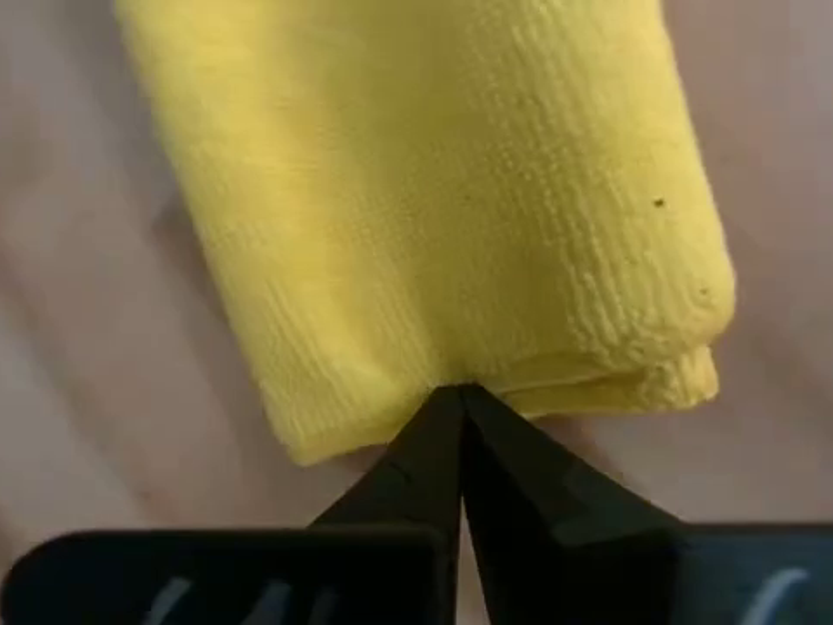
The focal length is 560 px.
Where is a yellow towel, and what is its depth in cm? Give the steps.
Pixel: (432, 148)
Edge pixels: (201, 233), (698, 158)
Size in the image = √((698 − 201)² + (233 − 158)²) = 503 px
Actual size ≈ 8.8 cm
Depth = focal length × actual size ÷ size in the image = 560 × 8.8 ÷ 503 = 9.8 cm
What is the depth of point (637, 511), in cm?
6.0
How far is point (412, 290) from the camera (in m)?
0.107
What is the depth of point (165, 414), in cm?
12.9
